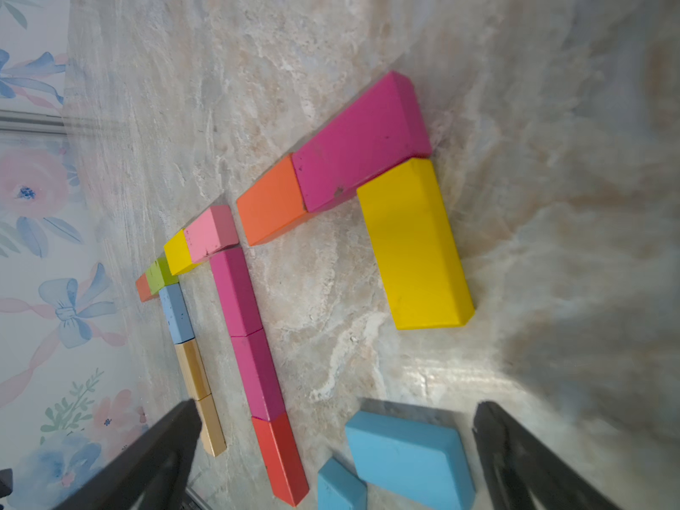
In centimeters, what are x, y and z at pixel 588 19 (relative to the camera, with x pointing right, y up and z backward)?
(6.7, 5.9, -7.6)

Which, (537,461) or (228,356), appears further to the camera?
(228,356)

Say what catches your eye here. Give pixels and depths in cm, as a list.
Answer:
- yellow block (415, 247): 10.7 cm

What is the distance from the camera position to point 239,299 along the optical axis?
20.7cm

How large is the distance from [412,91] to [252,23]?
0.12 m

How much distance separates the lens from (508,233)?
0.10 meters

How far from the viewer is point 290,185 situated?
0.479 ft

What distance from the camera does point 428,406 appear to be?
0.13 m

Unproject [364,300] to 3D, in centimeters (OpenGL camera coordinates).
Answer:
(1.3, -2.2, -14.7)

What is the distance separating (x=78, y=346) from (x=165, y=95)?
620mm

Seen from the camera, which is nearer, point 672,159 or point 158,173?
point 672,159

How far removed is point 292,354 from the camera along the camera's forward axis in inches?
7.79

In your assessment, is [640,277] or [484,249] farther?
[484,249]

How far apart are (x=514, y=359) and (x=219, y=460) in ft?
1.20

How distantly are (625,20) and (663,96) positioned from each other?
2.0 cm

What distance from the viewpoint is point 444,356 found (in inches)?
4.84

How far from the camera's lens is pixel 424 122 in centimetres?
11.0

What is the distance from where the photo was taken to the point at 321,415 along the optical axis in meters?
0.19
